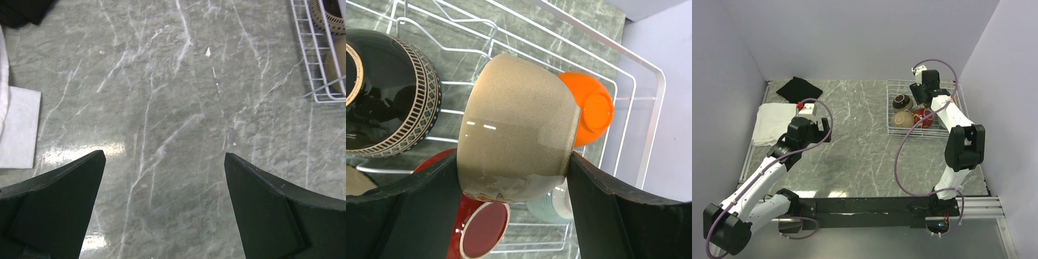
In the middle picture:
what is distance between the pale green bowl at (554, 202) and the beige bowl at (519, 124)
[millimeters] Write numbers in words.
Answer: One hundred eighty-seven millimetres
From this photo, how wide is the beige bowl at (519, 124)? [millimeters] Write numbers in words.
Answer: Sixty-eight millimetres
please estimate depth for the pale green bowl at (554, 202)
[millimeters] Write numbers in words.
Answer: Two hundred seventy-three millimetres
